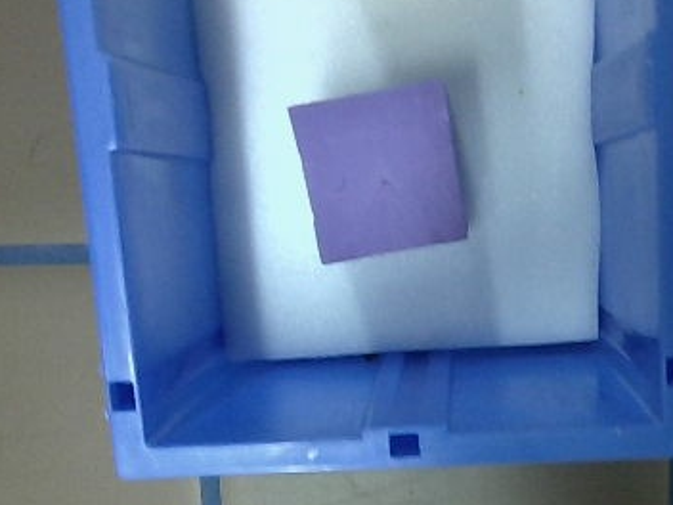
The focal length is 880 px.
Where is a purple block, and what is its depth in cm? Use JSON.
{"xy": [379, 157], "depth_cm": 33.3}
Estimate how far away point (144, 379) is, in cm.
31.0
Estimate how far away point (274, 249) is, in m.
0.394
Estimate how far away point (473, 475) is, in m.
0.451
